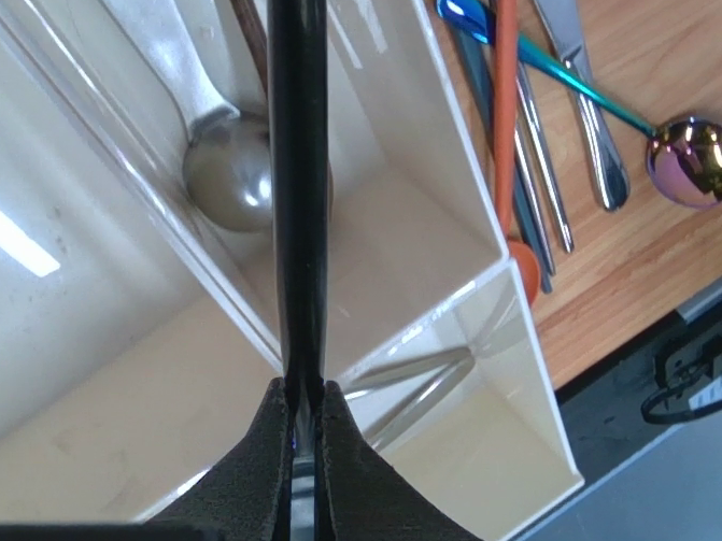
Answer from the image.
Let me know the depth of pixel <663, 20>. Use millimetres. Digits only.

301

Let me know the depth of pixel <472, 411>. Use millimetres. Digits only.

363

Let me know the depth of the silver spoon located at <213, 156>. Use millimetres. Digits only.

215

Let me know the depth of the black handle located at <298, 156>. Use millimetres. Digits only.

104

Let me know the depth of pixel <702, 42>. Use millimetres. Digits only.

320

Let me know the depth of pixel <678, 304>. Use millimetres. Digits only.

448

